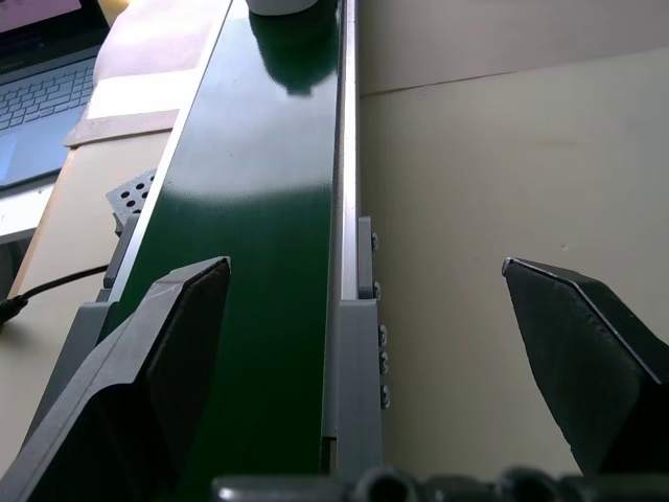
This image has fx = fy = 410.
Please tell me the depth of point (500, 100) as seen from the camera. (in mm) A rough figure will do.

293

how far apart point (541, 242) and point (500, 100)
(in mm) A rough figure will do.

127

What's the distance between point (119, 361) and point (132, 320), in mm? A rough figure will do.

9

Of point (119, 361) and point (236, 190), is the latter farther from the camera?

Yep.

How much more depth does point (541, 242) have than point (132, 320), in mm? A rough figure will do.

150

